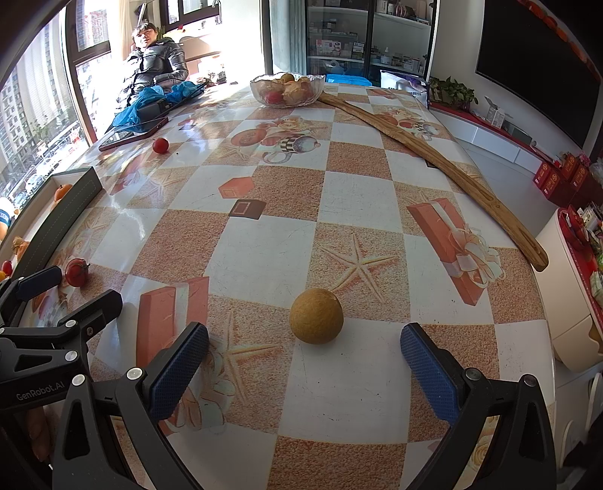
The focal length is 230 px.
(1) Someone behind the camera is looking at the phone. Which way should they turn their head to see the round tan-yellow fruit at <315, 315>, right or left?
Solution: right
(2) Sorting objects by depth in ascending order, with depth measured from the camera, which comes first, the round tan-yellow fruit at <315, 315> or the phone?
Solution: the round tan-yellow fruit
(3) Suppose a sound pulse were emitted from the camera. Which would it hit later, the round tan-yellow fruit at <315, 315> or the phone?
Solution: the phone
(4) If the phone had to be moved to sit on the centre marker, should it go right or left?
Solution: right
